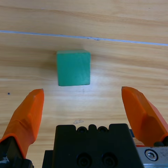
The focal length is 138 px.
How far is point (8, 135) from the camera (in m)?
0.083
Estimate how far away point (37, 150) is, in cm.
25.0
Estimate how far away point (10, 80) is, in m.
0.201
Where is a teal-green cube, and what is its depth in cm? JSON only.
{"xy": [73, 67], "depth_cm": 16.3}
